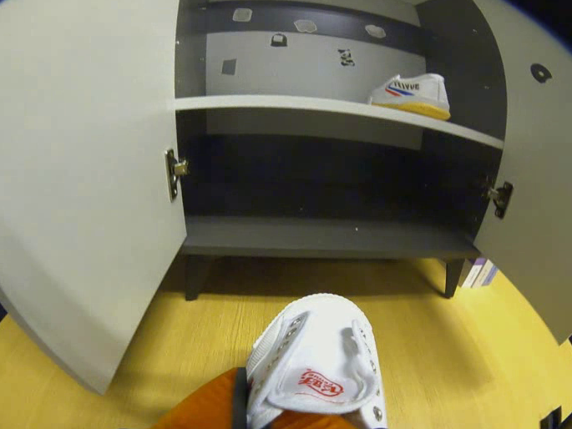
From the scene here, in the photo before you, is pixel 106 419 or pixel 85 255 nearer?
pixel 85 255

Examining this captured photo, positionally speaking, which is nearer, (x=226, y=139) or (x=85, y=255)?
(x=85, y=255)

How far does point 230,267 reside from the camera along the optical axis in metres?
0.465

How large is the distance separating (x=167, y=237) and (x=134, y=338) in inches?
7.31

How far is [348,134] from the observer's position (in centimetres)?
53.6

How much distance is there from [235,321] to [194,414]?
28.7 centimetres

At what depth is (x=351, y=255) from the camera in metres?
0.339

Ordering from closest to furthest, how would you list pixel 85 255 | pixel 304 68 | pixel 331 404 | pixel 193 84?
pixel 331 404 < pixel 85 255 < pixel 193 84 < pixel 304 68

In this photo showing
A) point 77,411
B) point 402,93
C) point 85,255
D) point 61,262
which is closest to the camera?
point 61,262

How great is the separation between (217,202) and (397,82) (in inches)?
14.74

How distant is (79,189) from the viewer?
0.126m

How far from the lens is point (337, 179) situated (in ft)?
1.871

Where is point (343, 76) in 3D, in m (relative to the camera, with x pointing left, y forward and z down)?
(-0.132, 0.496, -0.338)

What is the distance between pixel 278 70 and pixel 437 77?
1.082 ft

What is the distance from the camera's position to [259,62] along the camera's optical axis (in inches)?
18.62

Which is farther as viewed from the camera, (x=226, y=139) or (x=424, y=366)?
(x=226, y=139)

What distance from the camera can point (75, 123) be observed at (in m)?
0.111

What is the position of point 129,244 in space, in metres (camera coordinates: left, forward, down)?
(0.127, 0.189, 0.026)

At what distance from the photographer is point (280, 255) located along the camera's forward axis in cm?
33.6

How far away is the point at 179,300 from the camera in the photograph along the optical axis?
37.6cm

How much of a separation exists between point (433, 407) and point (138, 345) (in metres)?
0.411

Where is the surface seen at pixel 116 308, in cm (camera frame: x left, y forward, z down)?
(12.9, 16.3, 8.0)

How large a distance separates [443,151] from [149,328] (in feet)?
2.073
